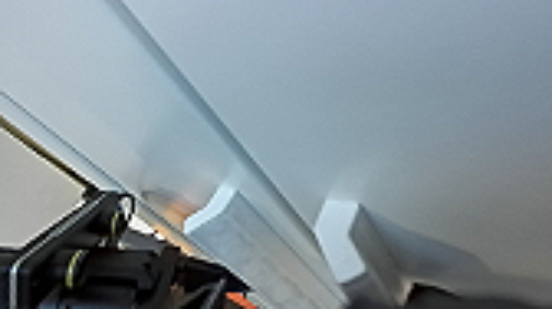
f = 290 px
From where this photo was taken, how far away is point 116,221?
Approx. 23.8 cm
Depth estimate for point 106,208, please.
Approx. 23.5 cm
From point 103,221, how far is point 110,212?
Approx. 1.2 cm
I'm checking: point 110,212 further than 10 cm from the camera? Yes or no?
Yes
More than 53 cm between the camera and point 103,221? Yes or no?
No
